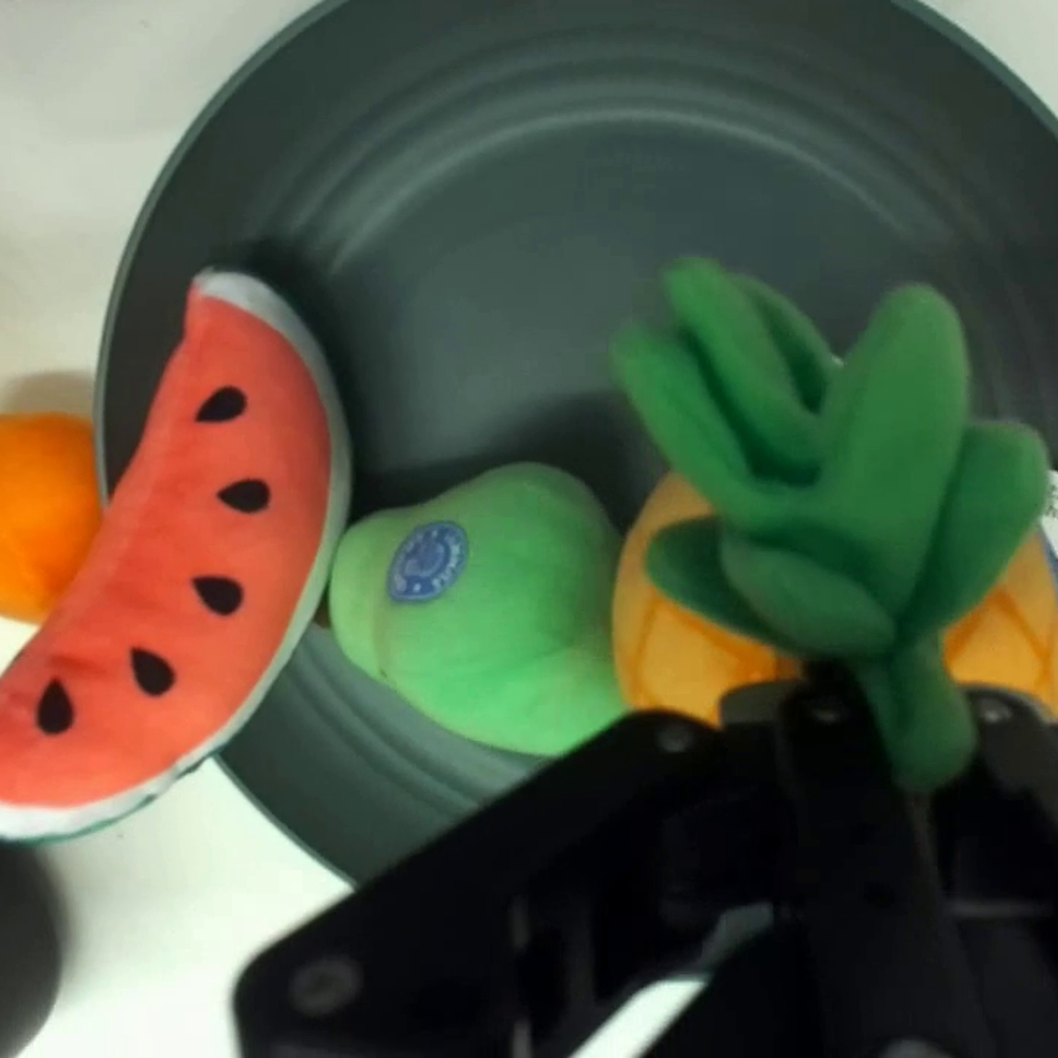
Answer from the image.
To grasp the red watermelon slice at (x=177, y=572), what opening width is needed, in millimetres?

49 mm.

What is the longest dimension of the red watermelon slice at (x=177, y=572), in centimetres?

12.1 cm.

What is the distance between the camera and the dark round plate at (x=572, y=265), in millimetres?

254 mm.

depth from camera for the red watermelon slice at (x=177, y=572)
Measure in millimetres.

236 mm.

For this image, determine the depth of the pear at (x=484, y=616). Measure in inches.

8.9 in.

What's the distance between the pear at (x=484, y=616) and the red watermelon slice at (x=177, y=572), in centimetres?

7.0 cm.

